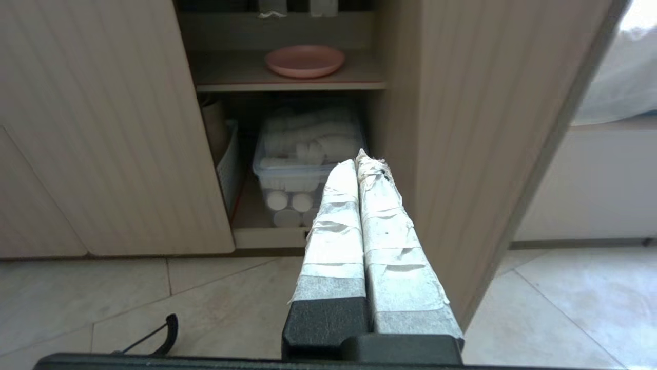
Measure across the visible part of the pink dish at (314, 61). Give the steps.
Actual span ≈ 19.3 cm
Opposite edges: (265, 61), (343, 61)
Span in pixels = 343 - 265 = 78 px
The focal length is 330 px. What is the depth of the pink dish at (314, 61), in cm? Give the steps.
Depth = focal length · actual span / span in pixels = 330 · 19.3 / 78 = 81.7 cm
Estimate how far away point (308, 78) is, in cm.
77.7
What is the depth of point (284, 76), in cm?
79.2
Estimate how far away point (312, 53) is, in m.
0.899
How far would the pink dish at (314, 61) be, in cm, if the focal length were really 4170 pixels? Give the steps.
Depth = focal length · actual span / span in pixels = 4170 · 19.3 / 78 = 1031.8 cm
